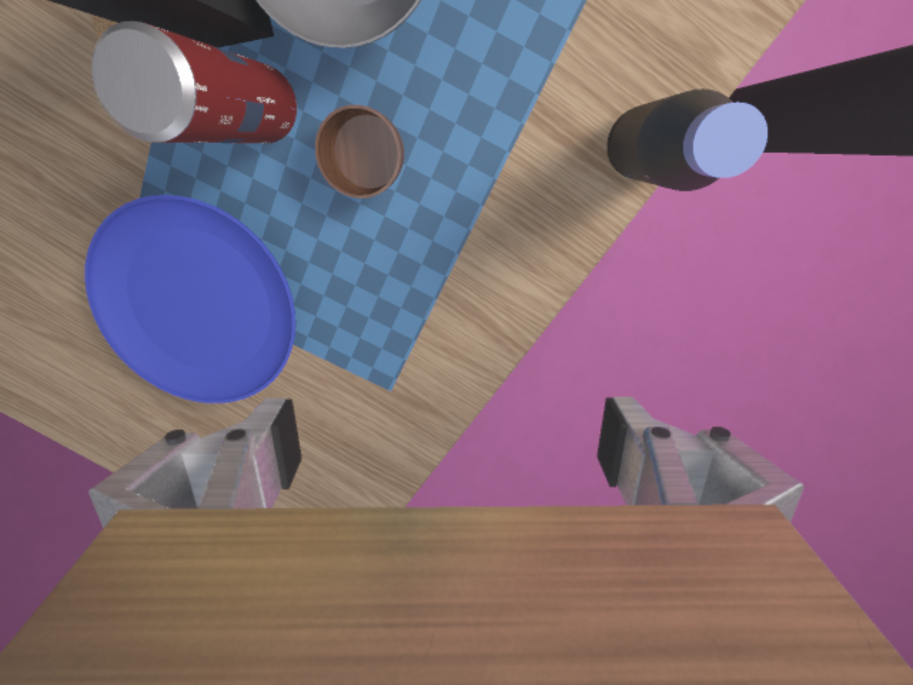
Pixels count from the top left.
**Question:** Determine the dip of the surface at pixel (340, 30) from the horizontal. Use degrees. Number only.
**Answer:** 53

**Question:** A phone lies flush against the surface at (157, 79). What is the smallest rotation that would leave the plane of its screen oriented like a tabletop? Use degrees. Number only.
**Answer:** 0

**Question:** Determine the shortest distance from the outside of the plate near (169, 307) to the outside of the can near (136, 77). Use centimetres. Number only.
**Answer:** 5.7

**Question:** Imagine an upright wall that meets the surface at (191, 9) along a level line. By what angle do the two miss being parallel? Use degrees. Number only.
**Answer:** 0

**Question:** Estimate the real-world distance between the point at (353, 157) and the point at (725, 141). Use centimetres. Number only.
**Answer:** 25.4

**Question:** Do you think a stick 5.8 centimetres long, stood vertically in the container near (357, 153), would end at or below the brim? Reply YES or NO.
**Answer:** NO.

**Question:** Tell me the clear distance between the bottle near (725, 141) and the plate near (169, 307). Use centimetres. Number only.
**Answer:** 26.3

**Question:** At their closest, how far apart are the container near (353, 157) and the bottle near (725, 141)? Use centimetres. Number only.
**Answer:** 14.4

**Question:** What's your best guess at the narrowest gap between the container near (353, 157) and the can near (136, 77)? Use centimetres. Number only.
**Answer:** 2.6

